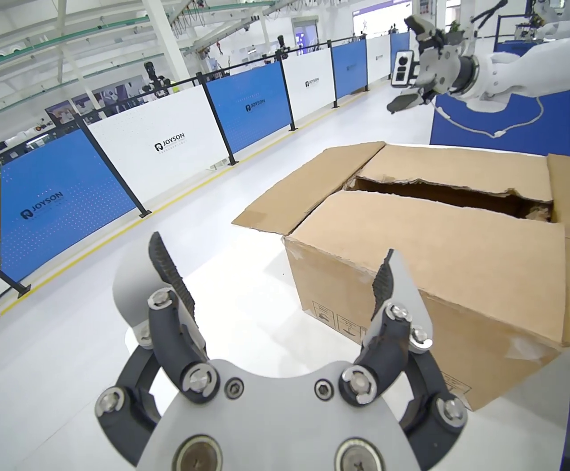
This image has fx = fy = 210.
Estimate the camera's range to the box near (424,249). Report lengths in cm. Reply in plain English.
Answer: The camera sees the box near (424,249) at a depth of 19.1 cm.
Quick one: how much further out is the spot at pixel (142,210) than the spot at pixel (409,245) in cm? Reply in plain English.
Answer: The extra depth of the spot at pixel (142,210) over the spot at pixel (409,245) is 232.6 cm.
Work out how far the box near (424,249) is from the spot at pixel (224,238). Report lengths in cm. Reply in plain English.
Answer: As the crow flies, the box near (424,249) to the spot at pixel (224,238) is 169.7 cm.
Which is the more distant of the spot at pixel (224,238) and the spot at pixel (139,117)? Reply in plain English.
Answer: Depth comparison of the spot at pixel (224,238) and the spot at pixel (139,117): the farther is the spot at pixel (139,117).
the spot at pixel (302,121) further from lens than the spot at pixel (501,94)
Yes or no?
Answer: yes
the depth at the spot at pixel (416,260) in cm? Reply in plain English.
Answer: From where the picture was taken, the spot at pixel (416,260) is about 18.5 cm away.
